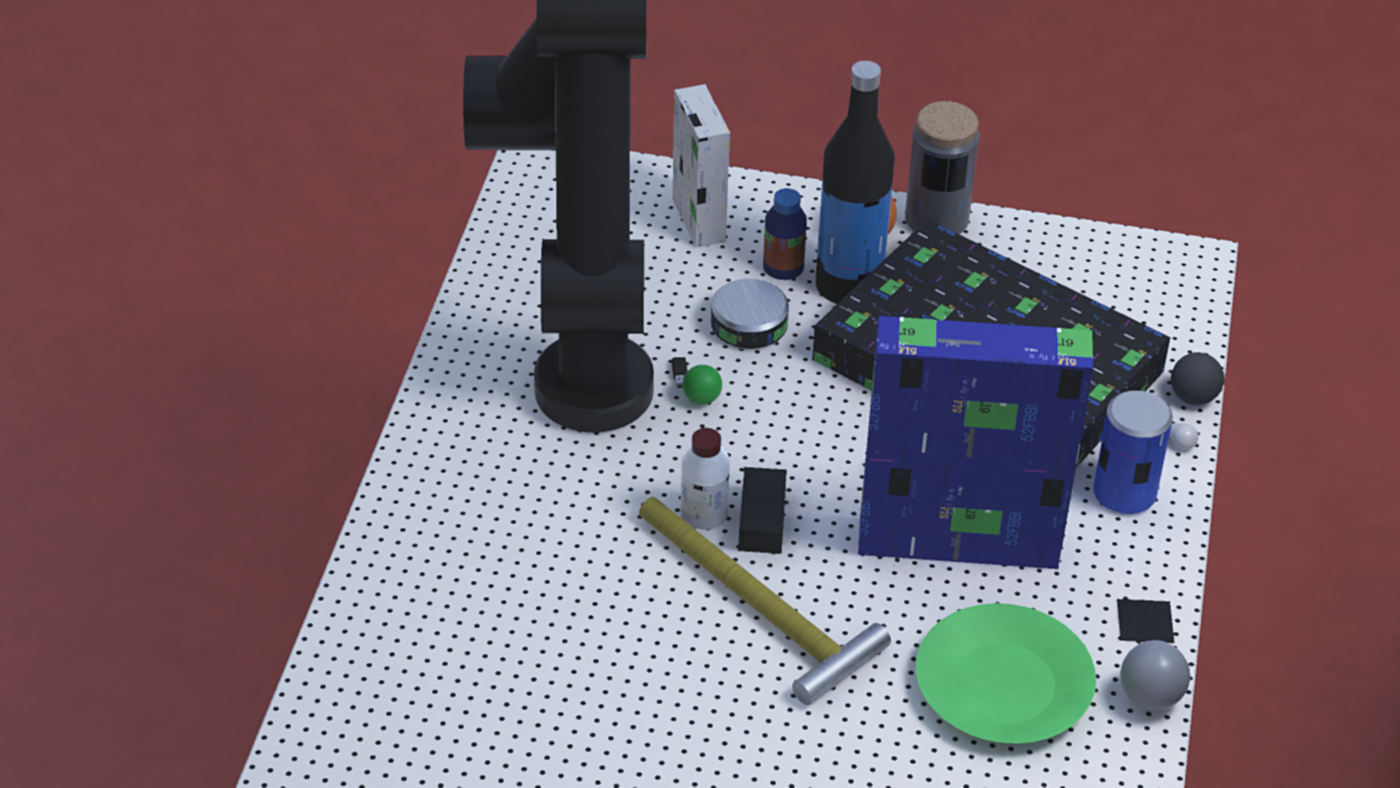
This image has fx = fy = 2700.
What is the range offset of the bottle @ (785, 236) behind the ball @ (1155, 675)?
A: 0.2 ft
B: 1.4 ft
C: 0.8 ft
D: 0.4 ft
Answer: B
How far away from the viewer does the block @ (762, 510) sit?
A: 18.9 ft
B: 9.0 ft
Answer: B
Which has the larger distance to the camera, point (974, 262) or point (925, 101)?
A: point (925, 101)
B: point (974, 262)
Answer: A
From the camera's viewpoint, is point (774, 712) closer in than point (438, 180)?
A: Yes
B: No
Answer: A
How far is the block @ (762, 510) away from the bottle @ (785, 236)?
A: 12.5 ft
B: 2.7 ft
C: 5.8 ft
D: 1.3 ft
Answer: D
Depth to point (914, 155), please.
A: 4.2 ft
B: 9.9 ft
C: 6.5 ft
Answer: B
How far apart are the ball @ (1155, 675) and point (799, 643) in real space, point to point?
A: 1.1 ft
B: 0.6 ft
Answer: A
